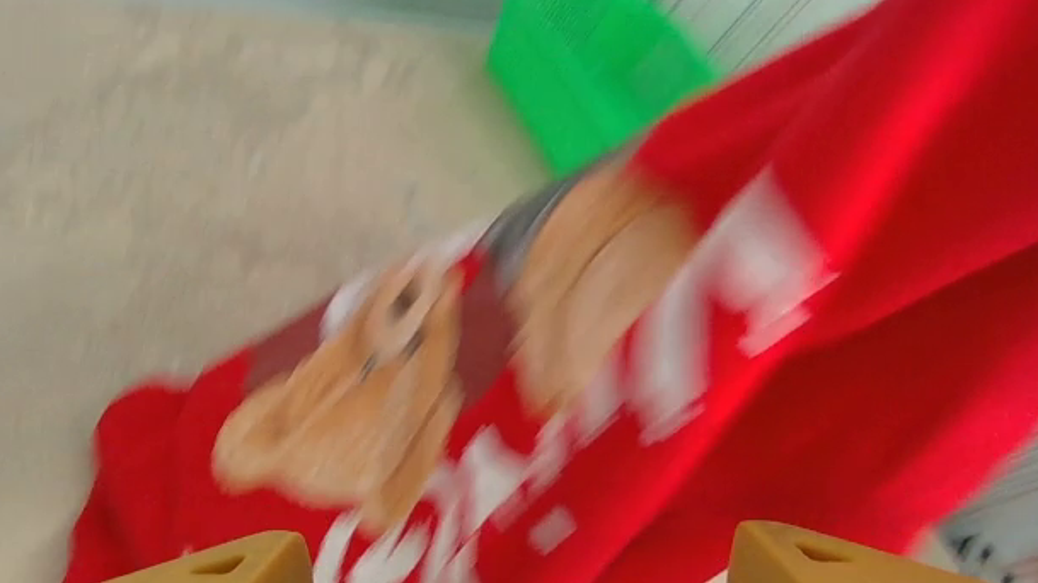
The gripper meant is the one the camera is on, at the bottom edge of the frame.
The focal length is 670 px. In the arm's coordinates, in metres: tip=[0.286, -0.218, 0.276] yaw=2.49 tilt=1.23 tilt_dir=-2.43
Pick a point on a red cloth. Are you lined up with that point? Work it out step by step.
Red cloth: at (851, 352)
Where the gripper would land, going straight down: below the image
Error right in the image ≈ 0.061 m
Error up in the image ≈ 0.043 m
Image right, in the arm's axes = (cos(yaw), sin(yaw)) = (cos(2.49), sin(2.49)) = (-0.795, 0.606)
Image up, in the arm's axes = (-sin(yaw), cos(yaw)) = (-0.606, -0.795)
Move = error right · image right + error up · image up = 0.061 · (-0.795, 0.606) + 0.043 · (-0.606, -0.795) = (-0.075, 0.003) m
New position = tip + move = (0.286, -0.218) + (-0.075, 0.003) = (0.211, -0.215) m
Length of the move = √((-0.075)² + 0.003²) = 0.075 m
Lined up (within 0.02 m)? 0.075 ≥ 0.02, so no
